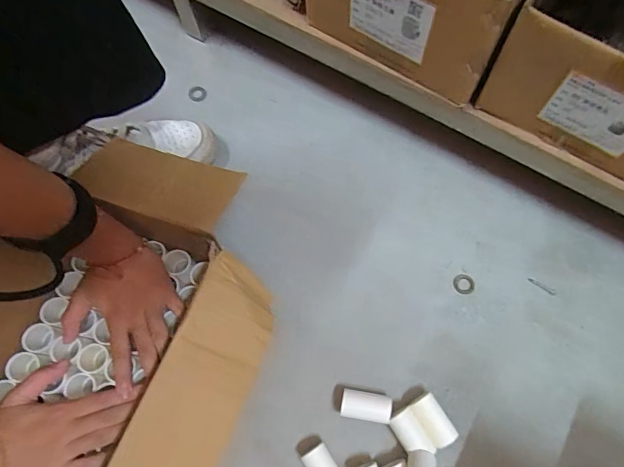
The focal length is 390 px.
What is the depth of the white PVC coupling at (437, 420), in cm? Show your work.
Endpoints: (418, 396), (450, 445)
Physical size: about 6.5 cm
Size in pixels = sqrt((450 - 418)^2 + (445 - 396)^2) = 59 px
Distance from the camera = focal length * physical size / size in pixels = 390 * 6.5 / 59 = 43.0 cm
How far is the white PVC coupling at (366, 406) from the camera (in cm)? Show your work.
Endpoints: (340, 401), (392, 411)
Physical size: about 5.9 cm
Size in pixels = sqrt((392 - 340)^2 + (411 - 401)^2) = 53 px
Distance from the camera = focal length * physical size / size in pixels = 390 * 5.9 / 53 = 43.4 cm
